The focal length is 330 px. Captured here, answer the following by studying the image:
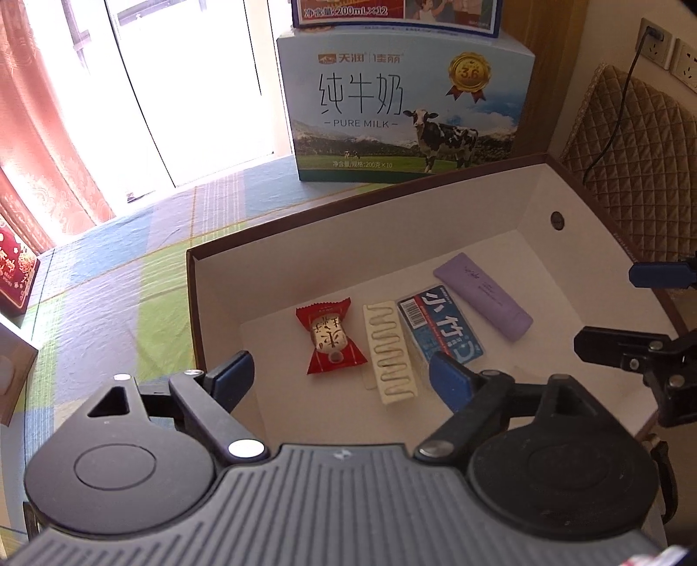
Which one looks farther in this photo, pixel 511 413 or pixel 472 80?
pixel 472 80

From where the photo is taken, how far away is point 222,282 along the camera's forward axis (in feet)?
0.82

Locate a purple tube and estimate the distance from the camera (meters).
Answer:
(484, 296), 0.288 meters

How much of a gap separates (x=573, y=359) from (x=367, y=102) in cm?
35.0

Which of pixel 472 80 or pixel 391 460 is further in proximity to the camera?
pixel 472 80

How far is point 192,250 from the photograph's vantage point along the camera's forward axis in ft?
0.71

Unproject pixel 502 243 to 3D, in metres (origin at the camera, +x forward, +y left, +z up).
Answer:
(0.346, -0.187, 0.040)

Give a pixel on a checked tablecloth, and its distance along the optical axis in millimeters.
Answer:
[130, 296], 334 millimeters

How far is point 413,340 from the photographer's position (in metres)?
0.26

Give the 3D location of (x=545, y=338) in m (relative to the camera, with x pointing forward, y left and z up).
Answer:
(0.278, -0.205, -0.062)

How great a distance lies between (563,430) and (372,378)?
221 millimetres

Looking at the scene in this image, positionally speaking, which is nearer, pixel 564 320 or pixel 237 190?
pixel 564 320

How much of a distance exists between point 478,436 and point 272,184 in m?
0.42

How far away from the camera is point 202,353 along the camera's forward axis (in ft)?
0.58

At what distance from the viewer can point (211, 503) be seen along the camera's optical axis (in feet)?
0.14

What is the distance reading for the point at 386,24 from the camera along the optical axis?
10.45 inches

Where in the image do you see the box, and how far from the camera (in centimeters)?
(348, 227), 25.1 centimeters

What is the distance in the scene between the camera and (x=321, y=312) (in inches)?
11.33

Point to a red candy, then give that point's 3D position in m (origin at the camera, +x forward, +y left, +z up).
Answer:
(329,335), at (0.269, 0.011, -0.049)

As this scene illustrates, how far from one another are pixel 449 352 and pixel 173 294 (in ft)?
0.97

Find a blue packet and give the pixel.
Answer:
[440,330]

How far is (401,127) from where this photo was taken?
34.1 centimetres
